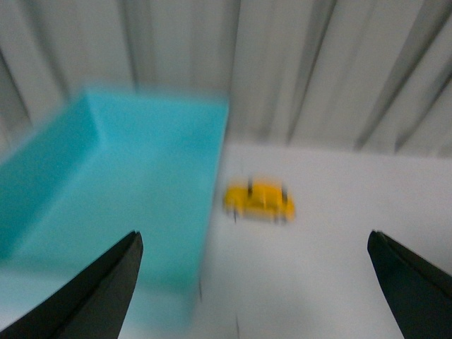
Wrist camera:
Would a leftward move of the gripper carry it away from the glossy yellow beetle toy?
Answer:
Yes
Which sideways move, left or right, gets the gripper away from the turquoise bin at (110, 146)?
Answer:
right
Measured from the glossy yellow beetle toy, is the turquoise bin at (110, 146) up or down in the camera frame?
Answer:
up
